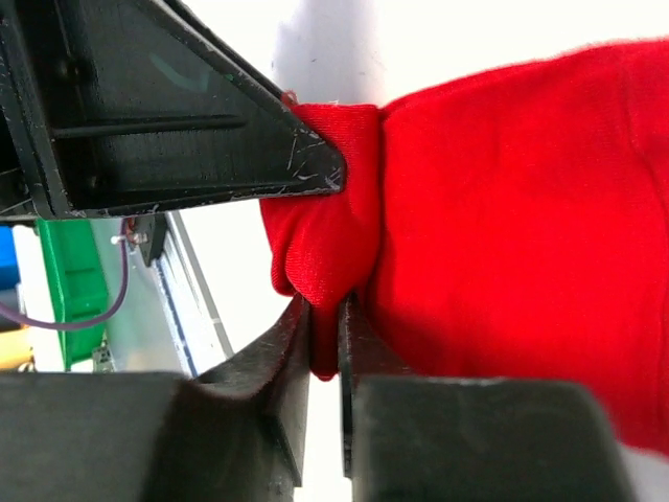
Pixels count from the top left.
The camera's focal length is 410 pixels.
Of the spot at pixel 144,74 and the spot at pixel 158,311, the camera is farther from the spot at pixel 158,311.
Of the spot at pixel 79,196 and the spot at pixel 578,160, the camera is farther from the spot at pixel 79,196.
Of the spot at pixel 98,32 and the spot at pixel 592,235, the camera is farther from the spot at pixel 98,32.
In this image, the depth of the spot at pixel 527,314 is roughly 0.10 metres.
